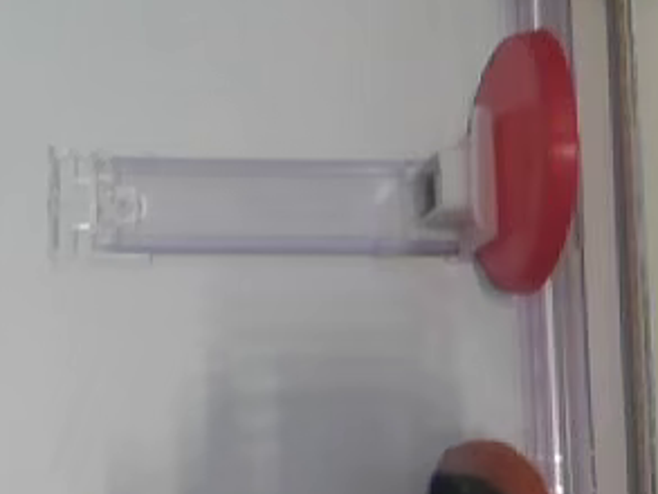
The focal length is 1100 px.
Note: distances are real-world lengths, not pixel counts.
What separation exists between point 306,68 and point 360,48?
21mm

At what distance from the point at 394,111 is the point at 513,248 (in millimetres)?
80

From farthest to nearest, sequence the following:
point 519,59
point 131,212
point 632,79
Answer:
point 632,79
point 131,212
point 519,59

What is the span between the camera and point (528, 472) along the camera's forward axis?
12.19 inches

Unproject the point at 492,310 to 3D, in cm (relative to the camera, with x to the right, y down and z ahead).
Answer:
(5.7, 2.3, 40.0)

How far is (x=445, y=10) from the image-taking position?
0.415 m

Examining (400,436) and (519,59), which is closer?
(519,59)

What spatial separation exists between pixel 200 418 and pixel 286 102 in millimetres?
117

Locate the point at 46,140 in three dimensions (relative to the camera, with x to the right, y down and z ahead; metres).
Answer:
(-0.100, -0.038, 0.380)

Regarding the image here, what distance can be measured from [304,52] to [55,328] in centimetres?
13.4

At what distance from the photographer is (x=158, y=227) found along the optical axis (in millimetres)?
382

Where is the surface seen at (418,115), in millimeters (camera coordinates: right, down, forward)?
(32, -47, 406)

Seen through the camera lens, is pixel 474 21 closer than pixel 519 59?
No

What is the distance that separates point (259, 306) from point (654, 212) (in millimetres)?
146

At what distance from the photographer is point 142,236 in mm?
381

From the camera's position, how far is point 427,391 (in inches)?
15.37

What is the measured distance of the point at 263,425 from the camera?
1.239 ft

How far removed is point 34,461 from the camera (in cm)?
36.2

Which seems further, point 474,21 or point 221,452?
point 474,21

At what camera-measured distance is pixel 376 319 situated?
1.283 ft

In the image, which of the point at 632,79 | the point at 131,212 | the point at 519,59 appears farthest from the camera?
the point at 632,79

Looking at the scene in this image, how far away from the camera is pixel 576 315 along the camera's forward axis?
401mm
